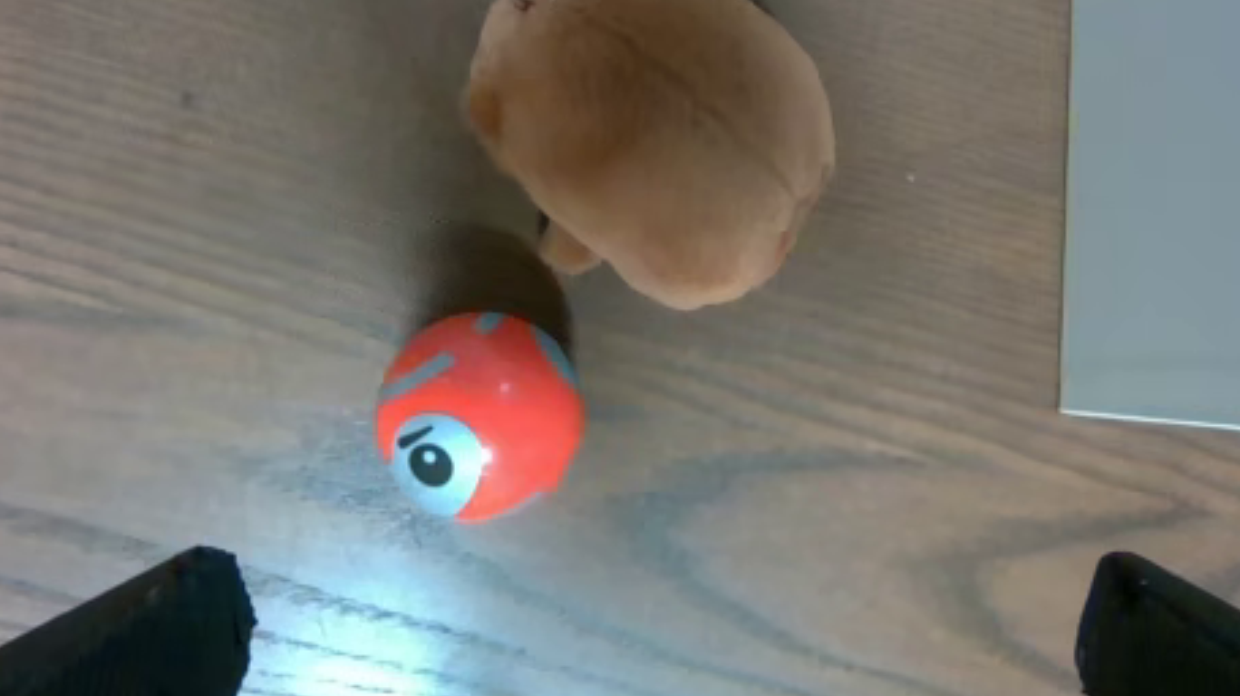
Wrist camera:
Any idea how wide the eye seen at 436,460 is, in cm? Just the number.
2.4
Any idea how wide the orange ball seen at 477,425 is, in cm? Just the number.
5.4
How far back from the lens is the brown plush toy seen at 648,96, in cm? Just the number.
22.3
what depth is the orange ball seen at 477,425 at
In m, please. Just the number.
0.228
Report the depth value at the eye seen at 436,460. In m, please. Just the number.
0.229
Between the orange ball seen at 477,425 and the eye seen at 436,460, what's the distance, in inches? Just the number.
0.6
